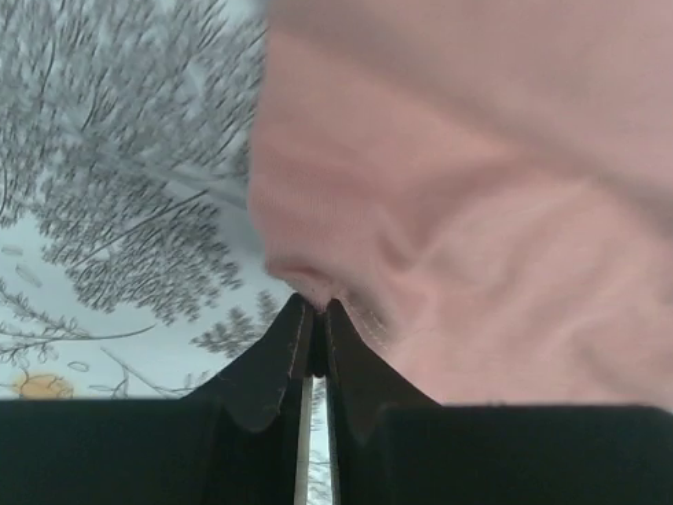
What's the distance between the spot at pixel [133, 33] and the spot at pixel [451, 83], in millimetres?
About 78 mm
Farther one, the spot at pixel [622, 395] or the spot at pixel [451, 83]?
The spot at pixel [622, 395]
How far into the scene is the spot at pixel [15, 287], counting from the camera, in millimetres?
About 168 mm
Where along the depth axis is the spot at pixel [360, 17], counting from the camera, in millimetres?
About 123 mm
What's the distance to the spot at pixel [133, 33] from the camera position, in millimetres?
About 128 mm
